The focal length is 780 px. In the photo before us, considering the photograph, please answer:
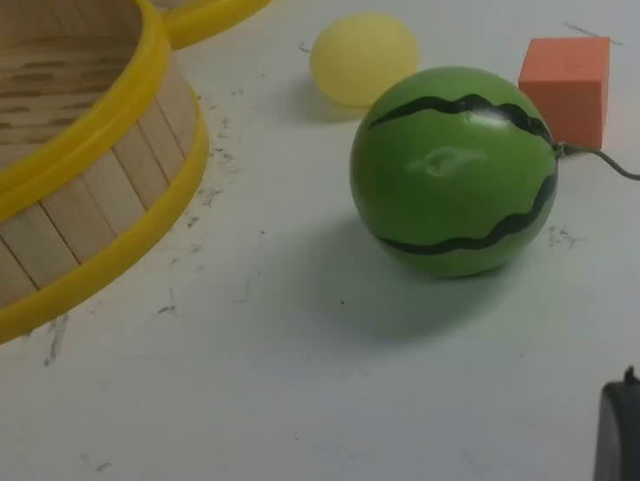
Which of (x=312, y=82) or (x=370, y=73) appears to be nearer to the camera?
(x=370, y=73)

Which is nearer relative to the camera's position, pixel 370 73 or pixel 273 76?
pixel 370 73

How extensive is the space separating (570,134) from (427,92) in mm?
102

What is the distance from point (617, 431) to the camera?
0.305ft

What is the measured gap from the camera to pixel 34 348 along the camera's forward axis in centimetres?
33.2

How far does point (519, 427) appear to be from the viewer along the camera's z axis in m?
0.246

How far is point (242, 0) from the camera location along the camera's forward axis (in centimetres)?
49.7

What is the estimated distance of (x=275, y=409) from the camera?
0.910 ft

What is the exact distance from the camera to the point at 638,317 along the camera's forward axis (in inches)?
10.47

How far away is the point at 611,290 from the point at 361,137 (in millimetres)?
106

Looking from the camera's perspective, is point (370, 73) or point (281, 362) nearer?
point (281, 362)

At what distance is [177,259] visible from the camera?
1.150 feet

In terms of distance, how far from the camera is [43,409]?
0.307 m

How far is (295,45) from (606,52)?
0.641 feet

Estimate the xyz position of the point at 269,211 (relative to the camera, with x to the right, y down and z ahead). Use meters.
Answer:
(-0.022, -0.013, 0.360)

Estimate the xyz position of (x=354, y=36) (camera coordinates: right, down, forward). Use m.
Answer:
(0.017, -0.100, 0.385)

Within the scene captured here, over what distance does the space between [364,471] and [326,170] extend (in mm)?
162
